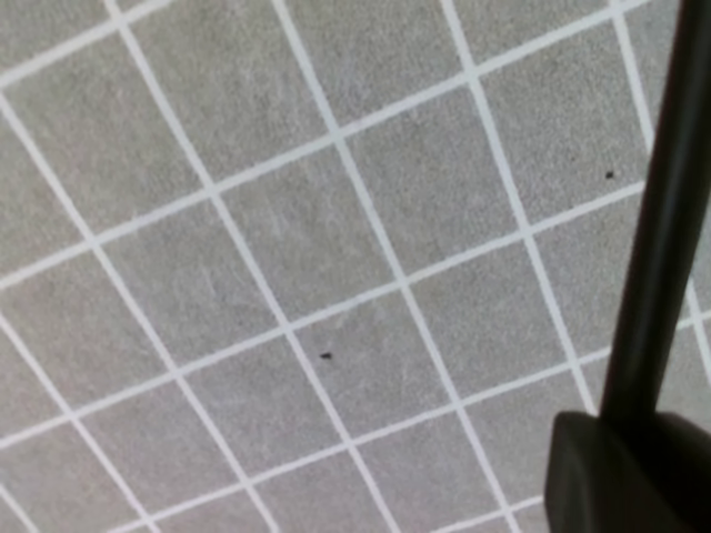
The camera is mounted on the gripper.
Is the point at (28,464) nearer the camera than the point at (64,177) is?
No.
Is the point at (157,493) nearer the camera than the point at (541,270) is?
No.
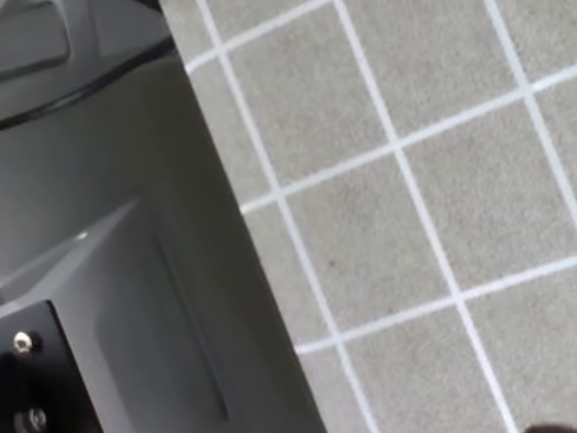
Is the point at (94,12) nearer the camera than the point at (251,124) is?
No.
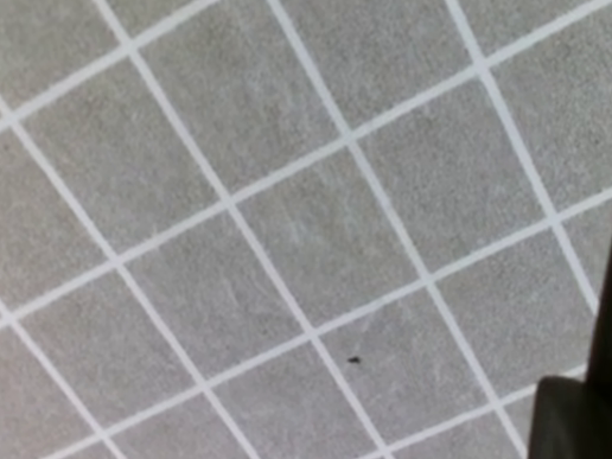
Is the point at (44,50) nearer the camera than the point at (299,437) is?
Yes.
